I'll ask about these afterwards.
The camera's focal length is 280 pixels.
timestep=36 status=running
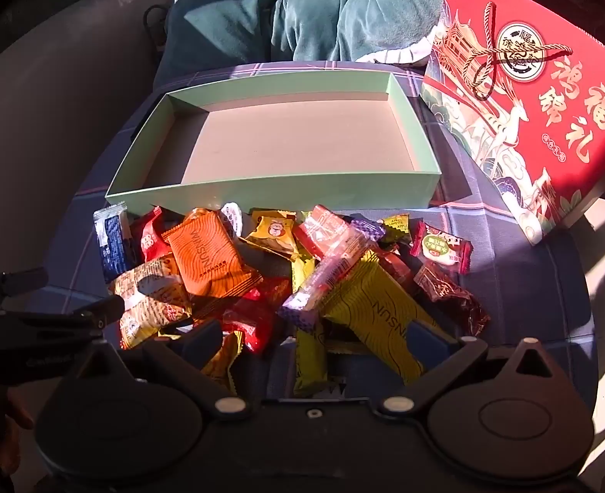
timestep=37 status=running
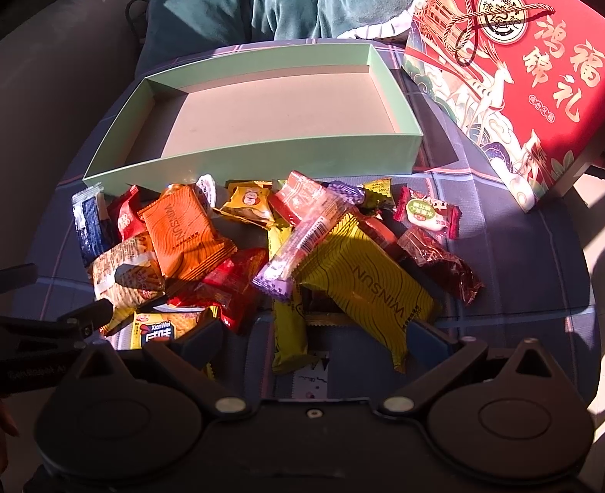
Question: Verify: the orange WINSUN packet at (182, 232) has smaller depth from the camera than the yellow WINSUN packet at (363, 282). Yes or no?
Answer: No

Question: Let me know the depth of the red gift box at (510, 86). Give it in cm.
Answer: 22.0

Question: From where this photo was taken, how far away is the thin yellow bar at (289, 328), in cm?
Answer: 20.8

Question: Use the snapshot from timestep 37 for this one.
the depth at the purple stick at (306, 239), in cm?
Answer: 21.6

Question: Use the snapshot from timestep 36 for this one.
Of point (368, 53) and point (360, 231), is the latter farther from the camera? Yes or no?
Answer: No

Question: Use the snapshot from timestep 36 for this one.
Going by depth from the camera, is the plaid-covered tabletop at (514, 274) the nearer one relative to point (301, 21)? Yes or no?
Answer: Yes

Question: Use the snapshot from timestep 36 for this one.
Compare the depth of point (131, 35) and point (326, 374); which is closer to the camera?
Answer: point (326, 374)

